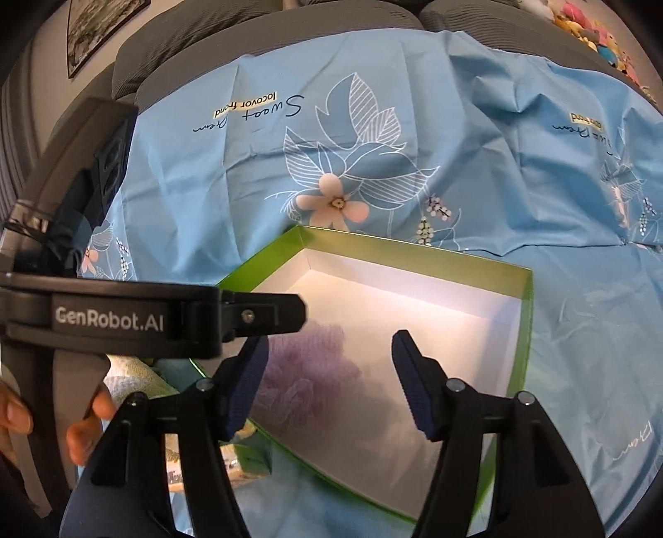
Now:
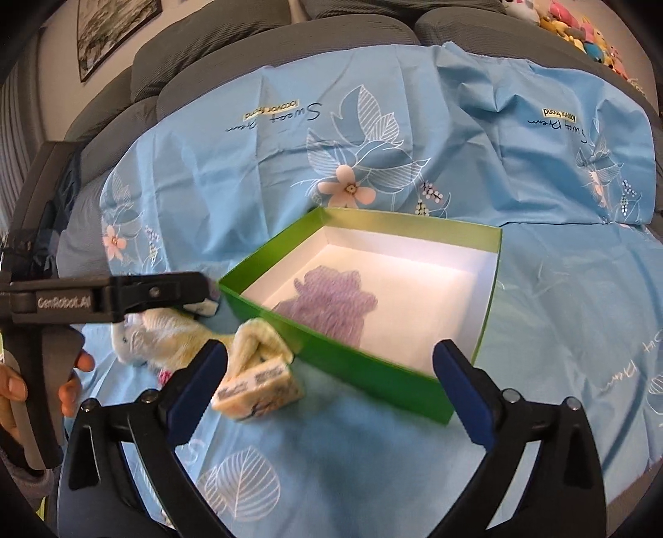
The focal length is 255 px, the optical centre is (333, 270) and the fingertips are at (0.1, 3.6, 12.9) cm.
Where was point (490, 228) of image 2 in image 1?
[517, 267]
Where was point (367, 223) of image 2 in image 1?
[358, 249]
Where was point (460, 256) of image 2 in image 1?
[474, 298]
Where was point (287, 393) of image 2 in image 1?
[243, 481]
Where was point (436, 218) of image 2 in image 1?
[449, 250]
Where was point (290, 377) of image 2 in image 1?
[243, 472]
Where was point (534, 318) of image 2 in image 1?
[555, 377]
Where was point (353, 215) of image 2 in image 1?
[340, 238]
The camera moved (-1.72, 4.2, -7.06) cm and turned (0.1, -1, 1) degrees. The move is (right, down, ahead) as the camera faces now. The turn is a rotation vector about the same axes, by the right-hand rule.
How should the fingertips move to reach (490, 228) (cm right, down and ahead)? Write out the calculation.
In image 1: (517, 267)
Lens distortion: too large to triangulate
Depth by eye ~ 23.9 cm
Right of the camera ~ 17.4 cm
Down from the camera ~ -4.6 cm
From the fingertips = (right, down, depth) - fingertips = (17.4, -4.6, 23.9) - (0.1, 3.6, 12.9) = (17.3, -8.2, 11.0) cm
Would closing now pinch that exact spot? no
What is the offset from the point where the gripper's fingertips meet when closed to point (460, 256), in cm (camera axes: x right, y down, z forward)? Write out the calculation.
In image 1: (474, 298)
Lens distortion: too large to triangulate
Depth by eye ~ 28.5 cm
Right of the camera ~ 15.7 cm
Down from the camera ~ -1.7 cm
From the fingertips = (right, down, depth) - fingertips = (15.7, -1.7, 28.5) - (0.1, 3.6, 12.9) = (15.6, -5.3, 15.6) cm
Would closing now pinch that exact spot? no
